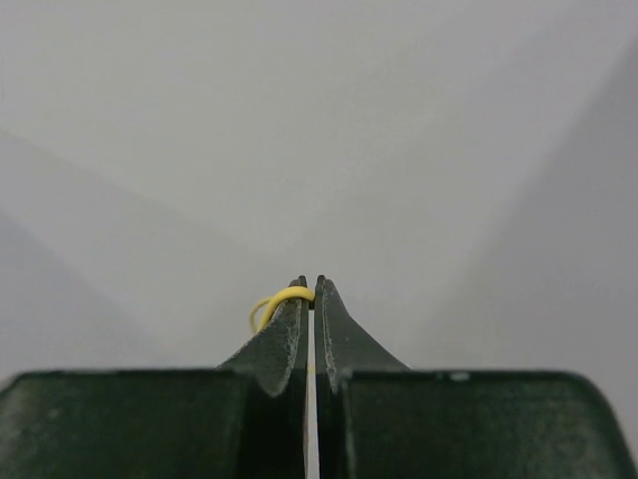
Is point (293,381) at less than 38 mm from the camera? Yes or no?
No

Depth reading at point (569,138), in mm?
The depth is 509 mm.

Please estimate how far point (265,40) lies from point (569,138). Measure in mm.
Somewhere around 382 mm.

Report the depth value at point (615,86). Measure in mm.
481 mm.

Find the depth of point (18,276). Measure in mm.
Close to 725 mm.

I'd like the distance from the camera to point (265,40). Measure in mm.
529 mm or so.

